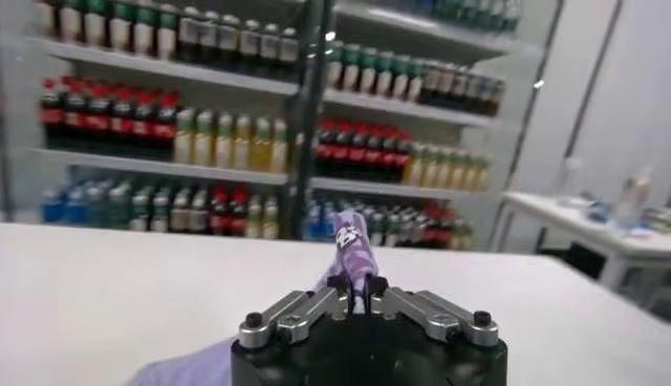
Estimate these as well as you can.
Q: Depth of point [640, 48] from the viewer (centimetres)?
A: 229.5 cm, roughly.
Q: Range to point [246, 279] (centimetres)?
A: Its depth is about 51.7 cm.
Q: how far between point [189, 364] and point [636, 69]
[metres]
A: Around 3.150 m, point to point.
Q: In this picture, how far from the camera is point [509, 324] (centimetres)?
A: 52.1 cm.
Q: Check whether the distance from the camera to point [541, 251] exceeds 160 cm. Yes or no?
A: Yes.
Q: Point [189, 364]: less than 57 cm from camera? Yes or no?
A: Yes.
